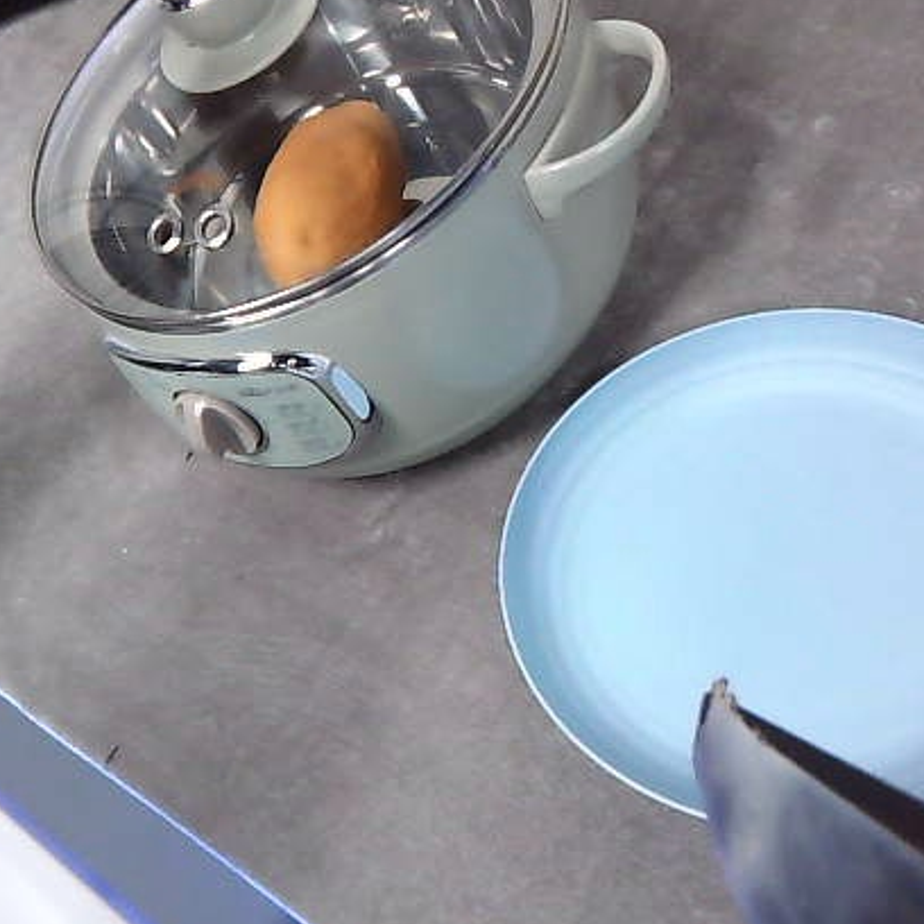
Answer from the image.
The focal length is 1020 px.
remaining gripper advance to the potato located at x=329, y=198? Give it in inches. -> 13.1in.
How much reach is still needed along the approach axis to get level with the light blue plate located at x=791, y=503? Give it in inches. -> 9.7in.
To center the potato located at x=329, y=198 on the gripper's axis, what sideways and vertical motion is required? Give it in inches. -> 0.2in to the left, then 1.7in up.
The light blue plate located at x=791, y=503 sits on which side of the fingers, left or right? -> Right.
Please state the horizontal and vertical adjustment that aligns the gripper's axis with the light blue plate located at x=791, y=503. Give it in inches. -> 6.7in to the right, then 2.4in down.
